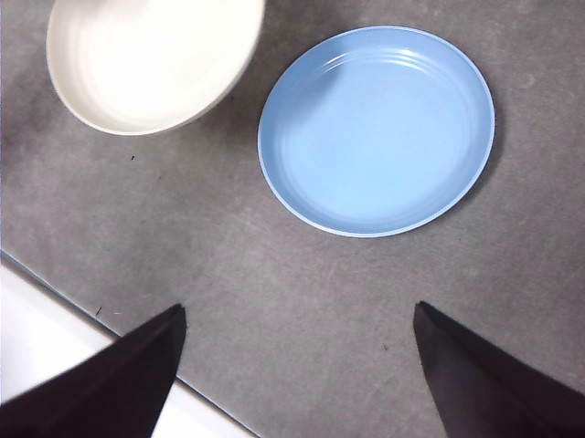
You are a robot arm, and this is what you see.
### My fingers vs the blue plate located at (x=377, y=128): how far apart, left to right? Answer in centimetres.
Right: 7.0 cm.

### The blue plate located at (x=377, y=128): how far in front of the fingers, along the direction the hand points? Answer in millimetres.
277 mm.

